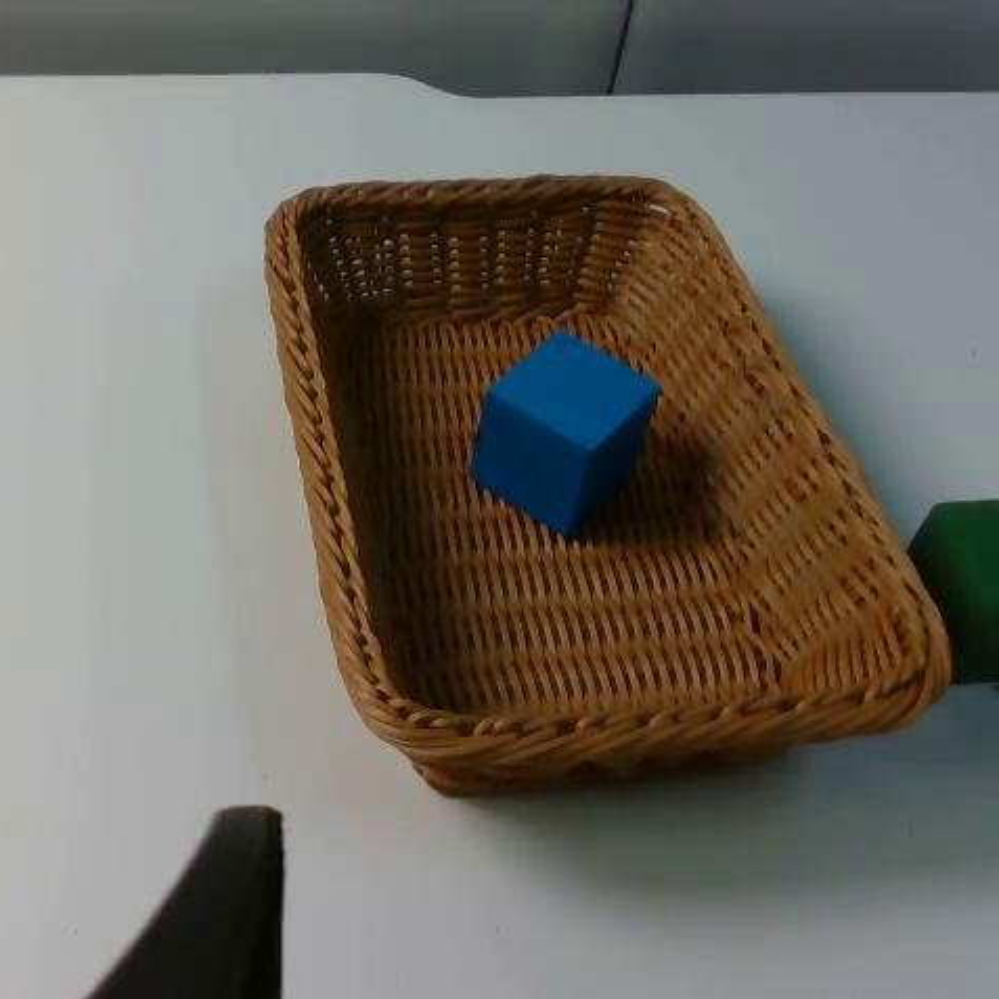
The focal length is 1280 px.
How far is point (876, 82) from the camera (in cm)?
85.0
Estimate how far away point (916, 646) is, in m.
0.413
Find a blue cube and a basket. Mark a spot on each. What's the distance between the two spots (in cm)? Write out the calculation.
Blue cube: pixel (566, 432), depth ≈ 47.9 cm
Basket: pixel (311, 419), depth ≈ 47.6 cm
Offset across the image ≈ 9.5 cm
Depth offset = 47.9 - 47.6 = 0.3 cm
Distance = √(offset across the image² + depth offset²) = √(9.5² + 0.3²) = 9.5 cm
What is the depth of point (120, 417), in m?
0.561
